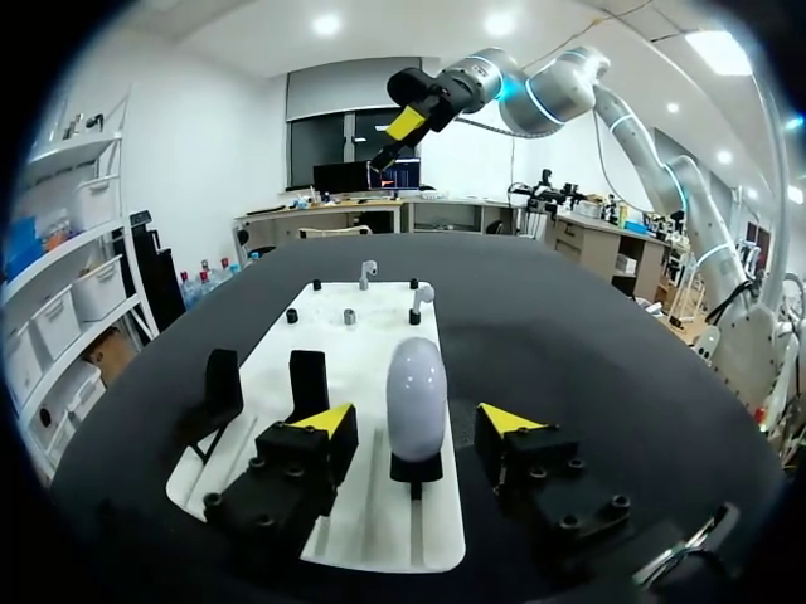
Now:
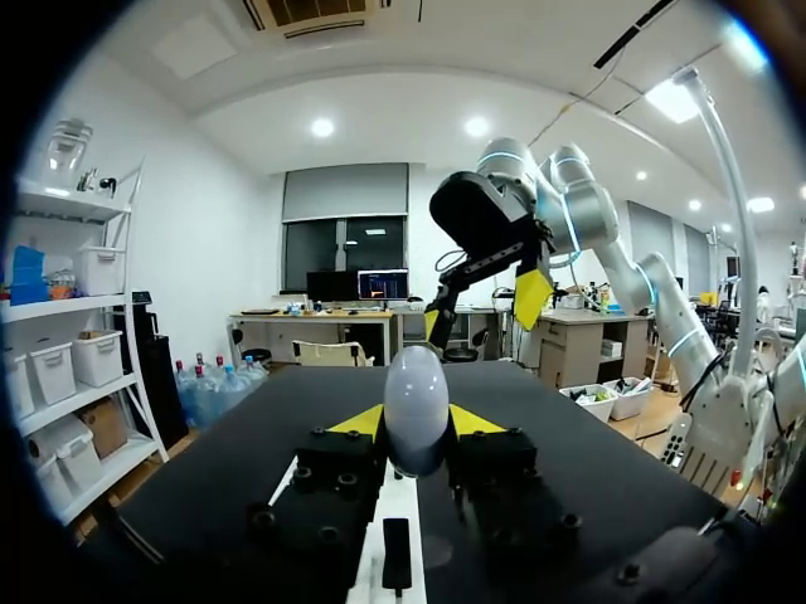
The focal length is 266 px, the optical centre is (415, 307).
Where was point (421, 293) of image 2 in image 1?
[434, 183]
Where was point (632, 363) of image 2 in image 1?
[645, 284]
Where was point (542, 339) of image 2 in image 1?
[557, 239]
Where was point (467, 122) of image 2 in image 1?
[487, 21]
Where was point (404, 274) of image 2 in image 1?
[417, 164]
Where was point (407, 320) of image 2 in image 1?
[418, 208]
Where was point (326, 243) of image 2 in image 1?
[334, 138]
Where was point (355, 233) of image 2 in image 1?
[364, 128]
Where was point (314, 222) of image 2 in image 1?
[320, 117]
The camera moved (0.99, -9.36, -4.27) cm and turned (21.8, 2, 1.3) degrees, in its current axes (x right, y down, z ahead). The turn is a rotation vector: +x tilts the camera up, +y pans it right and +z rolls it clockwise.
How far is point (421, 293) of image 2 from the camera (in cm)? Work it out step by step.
Same point in image 1: (434, 183)
Lens distortion: too large to triangulate
Estimated depth ~ 296.2 cm
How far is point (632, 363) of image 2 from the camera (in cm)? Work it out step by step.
Same point in image 1: (645, 284)
Lens distortion: too large to triangulate
Estimated depth ~ 159.1 cm
